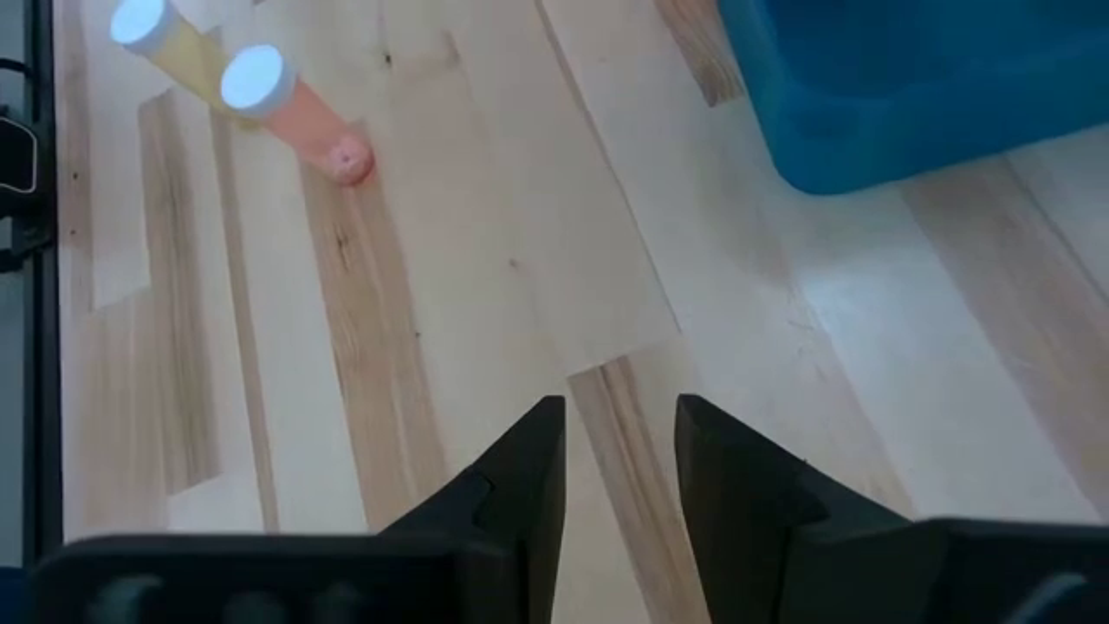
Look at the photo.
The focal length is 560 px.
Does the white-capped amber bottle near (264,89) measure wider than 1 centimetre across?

yes

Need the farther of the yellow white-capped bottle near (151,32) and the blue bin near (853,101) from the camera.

The yellow white-capped bottle, I'd say.

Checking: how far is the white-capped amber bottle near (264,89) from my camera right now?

About 19.7 centimetres from the camera.

